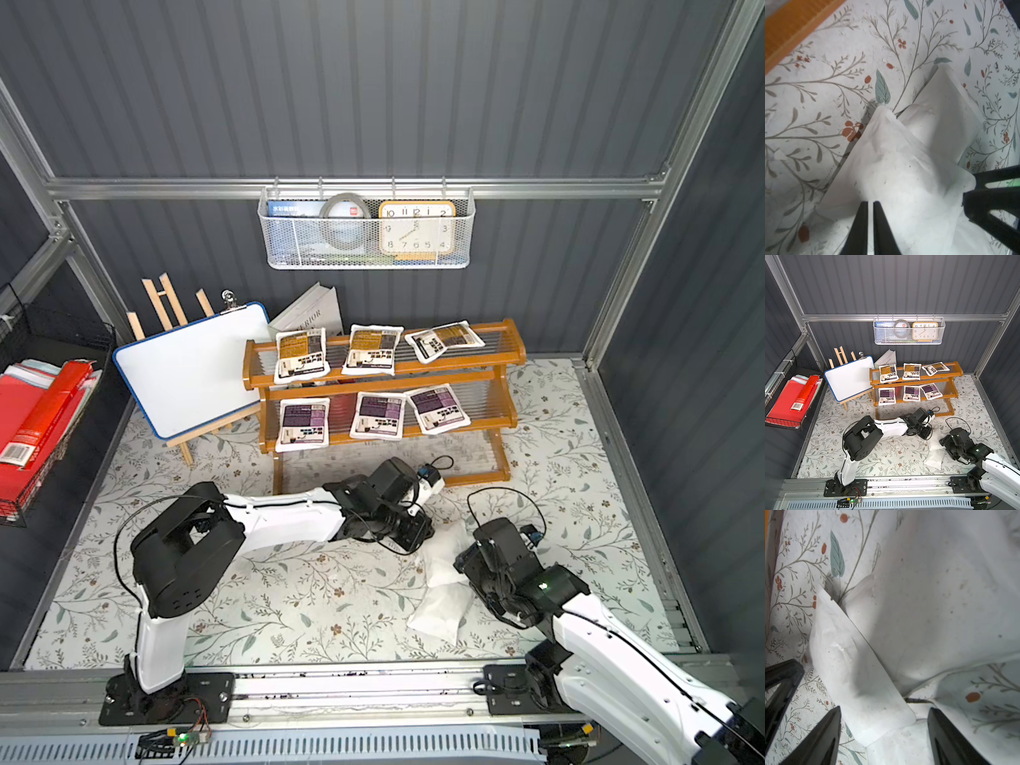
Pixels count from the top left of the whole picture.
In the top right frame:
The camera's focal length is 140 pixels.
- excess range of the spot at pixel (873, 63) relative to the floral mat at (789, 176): 0.05 m.
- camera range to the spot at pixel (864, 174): 0.12 m.
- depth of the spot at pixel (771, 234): 0.08 m.
